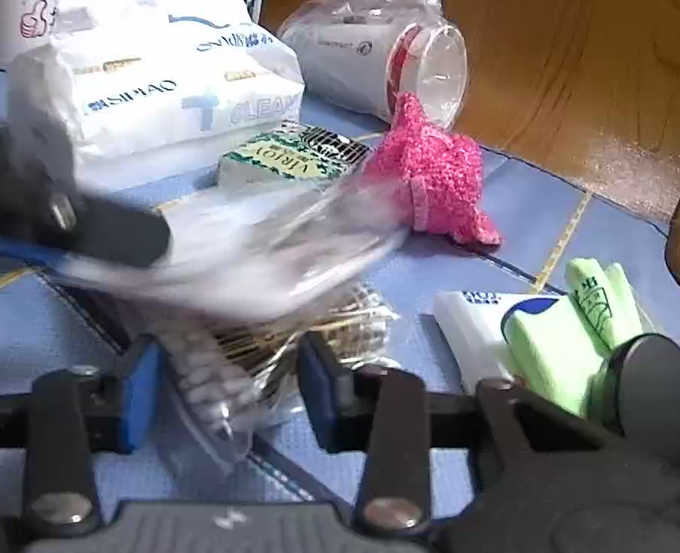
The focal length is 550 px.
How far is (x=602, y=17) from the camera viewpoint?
0.397 m

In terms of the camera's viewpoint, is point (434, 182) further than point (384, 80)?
No

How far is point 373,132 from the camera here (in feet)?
1.310

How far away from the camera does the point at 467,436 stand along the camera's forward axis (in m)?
0.094

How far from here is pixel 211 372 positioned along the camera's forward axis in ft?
0.437

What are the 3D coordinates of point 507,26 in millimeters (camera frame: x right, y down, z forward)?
(154, -209, 440)

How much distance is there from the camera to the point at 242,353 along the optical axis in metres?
0.138

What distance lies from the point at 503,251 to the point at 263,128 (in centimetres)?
15.1

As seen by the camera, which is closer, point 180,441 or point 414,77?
point 180,441

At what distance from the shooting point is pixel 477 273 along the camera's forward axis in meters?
0.263

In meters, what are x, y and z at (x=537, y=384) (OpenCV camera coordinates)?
(0.066, 0.036, 0.175)

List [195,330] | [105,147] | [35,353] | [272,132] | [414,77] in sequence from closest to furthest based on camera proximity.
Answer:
[195,330]
[35,353]
[105,147]
[272,132]
[414,77]

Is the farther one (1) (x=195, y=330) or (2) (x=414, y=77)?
(2) (x=414, y=77)

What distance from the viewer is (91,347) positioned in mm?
176

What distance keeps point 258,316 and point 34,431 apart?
0.067m

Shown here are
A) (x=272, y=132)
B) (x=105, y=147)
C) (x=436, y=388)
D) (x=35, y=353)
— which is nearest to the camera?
(x=35, y=353)

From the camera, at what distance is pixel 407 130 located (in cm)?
26.4

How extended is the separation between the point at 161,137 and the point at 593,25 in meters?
0.367

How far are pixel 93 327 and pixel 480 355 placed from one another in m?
0.136

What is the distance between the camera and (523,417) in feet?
0.296

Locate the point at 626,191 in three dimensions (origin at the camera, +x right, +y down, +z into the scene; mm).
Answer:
(237, -60, 412)

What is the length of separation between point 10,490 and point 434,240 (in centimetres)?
21.9

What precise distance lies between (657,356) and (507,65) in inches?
14.04
